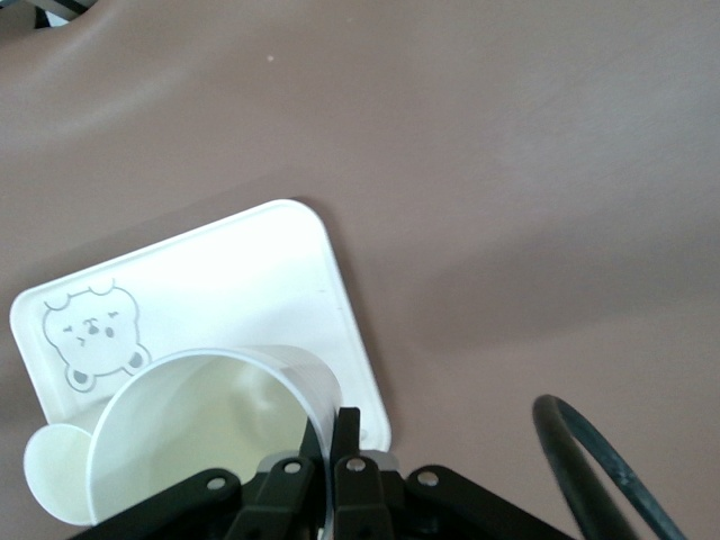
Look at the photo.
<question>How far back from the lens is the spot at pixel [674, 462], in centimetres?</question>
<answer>About 30.2 cm from the camera.</answer>
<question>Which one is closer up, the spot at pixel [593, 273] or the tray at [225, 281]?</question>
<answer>The closer one is the spot at pixel [593, 273].</answer>
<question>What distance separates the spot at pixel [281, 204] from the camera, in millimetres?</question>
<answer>I'd estimate 327 mm.</answer>
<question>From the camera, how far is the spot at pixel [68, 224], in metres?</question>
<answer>It's roughly 0.372 m from the lens.</answer>
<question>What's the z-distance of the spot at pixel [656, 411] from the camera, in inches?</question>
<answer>11.8 in from the camera.</answer>
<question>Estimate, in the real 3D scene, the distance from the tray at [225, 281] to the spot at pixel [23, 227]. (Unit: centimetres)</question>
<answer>About 19.9 cm, straight-line.</answer>
